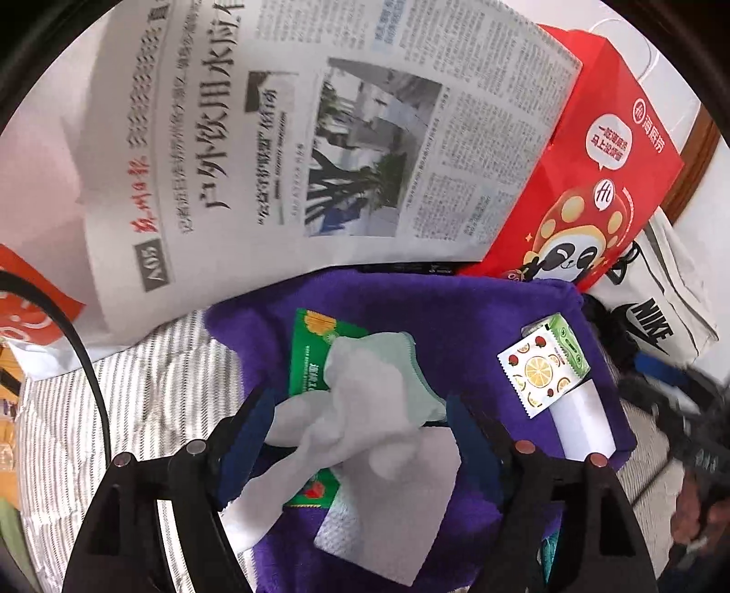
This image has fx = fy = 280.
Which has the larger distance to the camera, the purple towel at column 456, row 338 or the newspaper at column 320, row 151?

I'd go with the purple towel.

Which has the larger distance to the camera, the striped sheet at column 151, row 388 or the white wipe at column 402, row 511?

I'd go with the striped sheet.

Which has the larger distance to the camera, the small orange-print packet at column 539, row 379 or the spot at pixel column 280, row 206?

I'd go with the small orange-print packet at column 539, row 379.

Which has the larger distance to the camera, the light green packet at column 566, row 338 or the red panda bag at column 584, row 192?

I'd go with the light green packet.

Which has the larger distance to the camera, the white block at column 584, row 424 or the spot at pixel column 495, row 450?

I'd go with the white block at column 584, row 424.

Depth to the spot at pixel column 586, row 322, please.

I'd estimate 23.7 cm.

